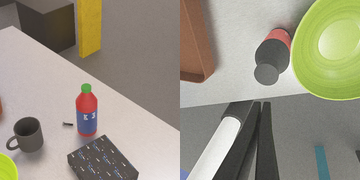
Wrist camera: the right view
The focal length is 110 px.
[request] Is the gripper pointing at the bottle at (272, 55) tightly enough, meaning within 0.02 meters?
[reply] No.
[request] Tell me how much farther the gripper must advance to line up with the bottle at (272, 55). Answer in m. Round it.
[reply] 0.07 meters.
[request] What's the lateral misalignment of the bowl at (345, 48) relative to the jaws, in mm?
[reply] 160 millimeters to the right.
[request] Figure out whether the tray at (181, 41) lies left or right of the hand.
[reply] Left.
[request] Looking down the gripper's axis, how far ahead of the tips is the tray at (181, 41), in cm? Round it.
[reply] 23 centimeters.
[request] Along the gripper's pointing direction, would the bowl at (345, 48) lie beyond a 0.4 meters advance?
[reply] No.
